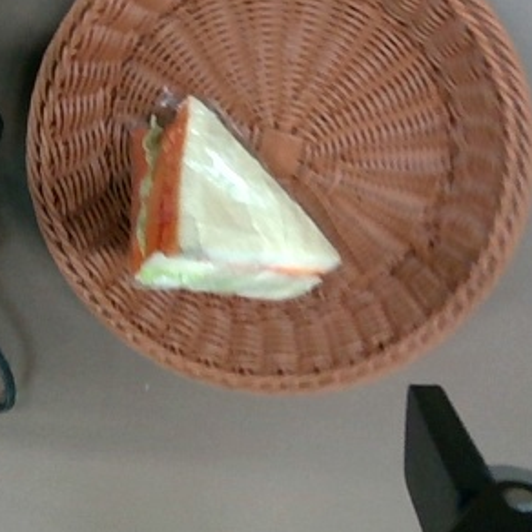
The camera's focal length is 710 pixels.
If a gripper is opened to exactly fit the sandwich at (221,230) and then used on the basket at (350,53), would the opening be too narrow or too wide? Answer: Too narrow
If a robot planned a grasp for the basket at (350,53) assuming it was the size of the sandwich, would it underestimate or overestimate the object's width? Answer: Underestimate
